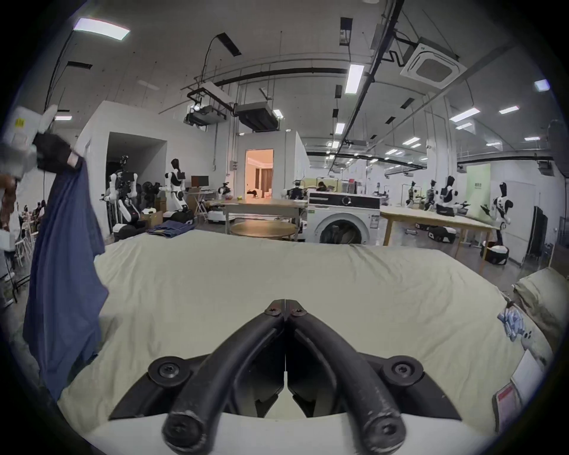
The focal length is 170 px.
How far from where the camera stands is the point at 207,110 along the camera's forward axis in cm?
421.9

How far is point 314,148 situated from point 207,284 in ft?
29.554

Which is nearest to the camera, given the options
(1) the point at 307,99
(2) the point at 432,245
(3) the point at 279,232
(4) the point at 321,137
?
(3) the point at 279,232

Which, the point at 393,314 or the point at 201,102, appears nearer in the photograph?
the point at 393,314

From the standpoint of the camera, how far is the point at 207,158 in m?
5.634

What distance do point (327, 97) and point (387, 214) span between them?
7.639 metres

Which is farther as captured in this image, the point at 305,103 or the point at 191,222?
the point at 305,103

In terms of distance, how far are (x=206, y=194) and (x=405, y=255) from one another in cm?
538.1

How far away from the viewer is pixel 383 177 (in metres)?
7.124

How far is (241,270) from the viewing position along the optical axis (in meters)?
0.578

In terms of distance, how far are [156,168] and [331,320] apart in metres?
5.742

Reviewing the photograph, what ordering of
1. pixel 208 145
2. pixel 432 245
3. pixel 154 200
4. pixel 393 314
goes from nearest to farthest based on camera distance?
1. pixel 393 314
2. pixel 432 245
3. pixel 154 200
4. pixel 208 145

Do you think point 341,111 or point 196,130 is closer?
point 196,130

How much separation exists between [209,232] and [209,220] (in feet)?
10.573

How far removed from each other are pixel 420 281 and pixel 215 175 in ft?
21.303

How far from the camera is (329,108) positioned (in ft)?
22.786

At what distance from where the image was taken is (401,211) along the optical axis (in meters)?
1.267

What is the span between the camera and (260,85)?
5.159 metres

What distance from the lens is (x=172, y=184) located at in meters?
3.143

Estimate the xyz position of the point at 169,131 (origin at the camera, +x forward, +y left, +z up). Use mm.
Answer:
(3743, 3435, 2886)

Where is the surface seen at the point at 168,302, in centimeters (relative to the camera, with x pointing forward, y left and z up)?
(35.2, 30.8, -20.0)

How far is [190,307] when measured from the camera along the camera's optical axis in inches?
13.86

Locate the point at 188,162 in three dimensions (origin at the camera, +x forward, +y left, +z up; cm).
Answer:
(474.8, 318.3, 215.2)
